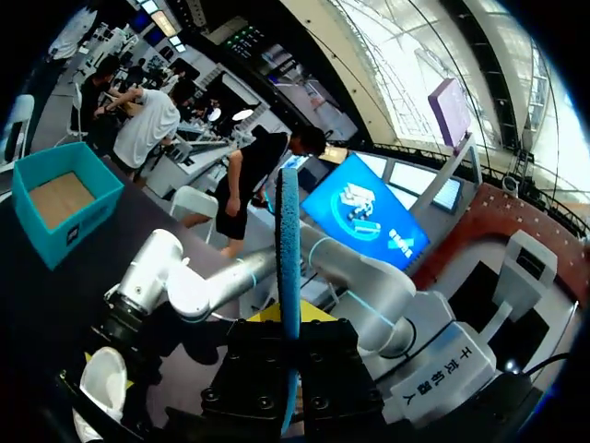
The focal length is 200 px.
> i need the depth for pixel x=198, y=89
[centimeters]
428
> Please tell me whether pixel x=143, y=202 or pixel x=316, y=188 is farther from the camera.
pixel x=316, y=188
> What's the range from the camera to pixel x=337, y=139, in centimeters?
619
